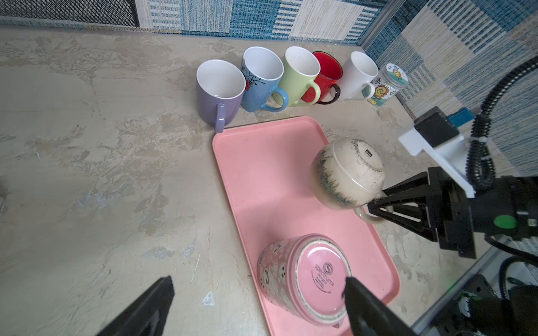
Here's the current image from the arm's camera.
Q: If the purple mug at column 221, row 83 and the pink ghost-print mug at column 303, row 265 swapped places, would the purple mug at column 221, row 83 look bigger to the camera afterward?
A: yes
Q: If crop_x is updated from the purple mug at column 221, row 83's center x to the pink ghost-print mug at column 303, row 265's center x, does the crop move toward the left or right?
A: right
Q: A person stands across from the camera looking straight at it. To that person, is the cream mug at column 346, row 168 on the right or left side of the purple mug at column 221, row 83?
A: left
